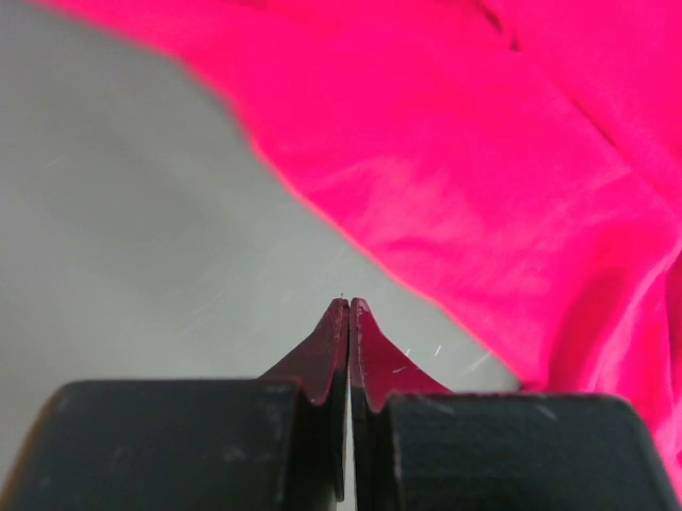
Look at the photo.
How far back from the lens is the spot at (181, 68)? about 19.1 cm
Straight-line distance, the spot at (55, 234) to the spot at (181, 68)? about 10.9 cm
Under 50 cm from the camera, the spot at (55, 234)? yep
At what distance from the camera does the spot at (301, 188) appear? about 21.3 cm
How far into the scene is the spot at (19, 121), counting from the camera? about 19.1 cm
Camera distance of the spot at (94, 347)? about 24.3 cm
